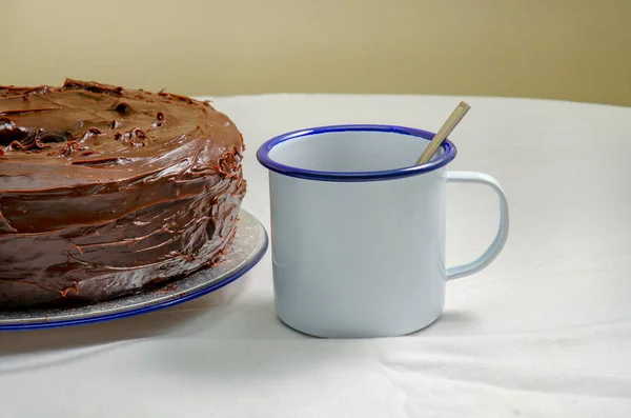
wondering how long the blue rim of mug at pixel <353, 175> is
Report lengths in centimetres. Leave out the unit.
8.6
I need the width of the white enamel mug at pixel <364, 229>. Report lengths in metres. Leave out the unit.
0.093
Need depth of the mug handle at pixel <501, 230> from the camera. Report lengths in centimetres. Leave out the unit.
62.7
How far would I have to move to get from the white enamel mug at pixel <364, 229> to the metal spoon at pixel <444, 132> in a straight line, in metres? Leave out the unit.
0.058
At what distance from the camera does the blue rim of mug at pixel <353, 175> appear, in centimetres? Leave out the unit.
56.8
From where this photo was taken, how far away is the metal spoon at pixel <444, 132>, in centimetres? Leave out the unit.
59.6
